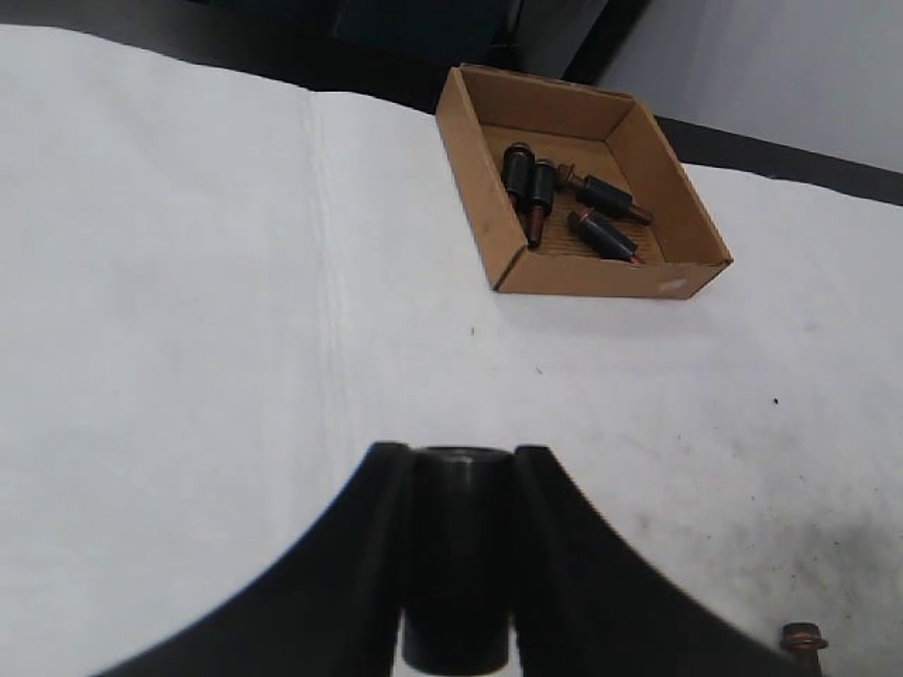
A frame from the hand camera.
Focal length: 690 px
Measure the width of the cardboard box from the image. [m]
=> In reality, the cardboard box is 0.164 metres wide.
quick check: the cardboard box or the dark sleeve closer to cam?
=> Weighing the cardboard box against the dark sleeve for camera distance, the nearer is the dark sleeve.
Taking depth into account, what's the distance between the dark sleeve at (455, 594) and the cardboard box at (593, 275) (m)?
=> The cardboard box lies at a distance from the dark sleeve of about 0.312 metres.
